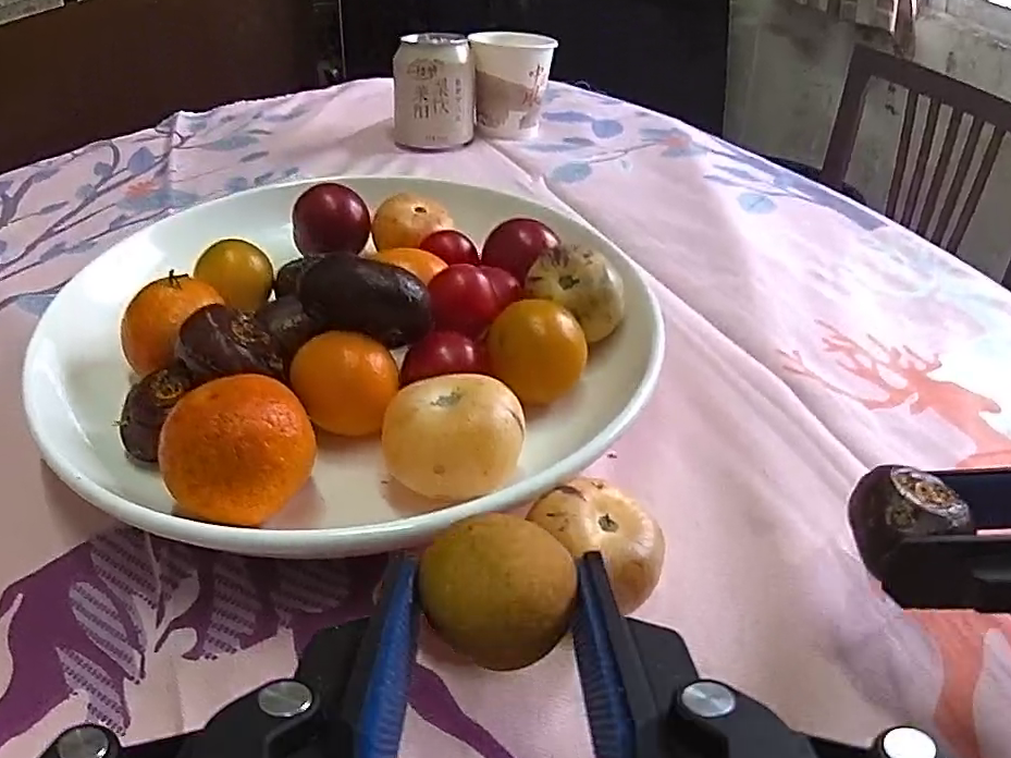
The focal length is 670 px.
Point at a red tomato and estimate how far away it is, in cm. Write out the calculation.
Position in the image: (445, 353)
Edges: (402, 362), (482, 348)
Size in the image = √((482 − 402)² + (362 − 348)²) = 81 px
Actual size ≈ 2.8 cm
Depth = focal length × actual size ÷ size in the image = 670 × 2.8 ÷ 81 = 23.2 cm
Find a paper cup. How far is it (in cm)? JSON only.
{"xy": [512, 62], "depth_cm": 48.1}
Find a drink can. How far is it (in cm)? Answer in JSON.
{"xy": [433, 62], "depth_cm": 46.0}
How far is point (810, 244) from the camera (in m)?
0.382
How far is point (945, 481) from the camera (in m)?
0.163
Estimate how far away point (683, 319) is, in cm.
31.0
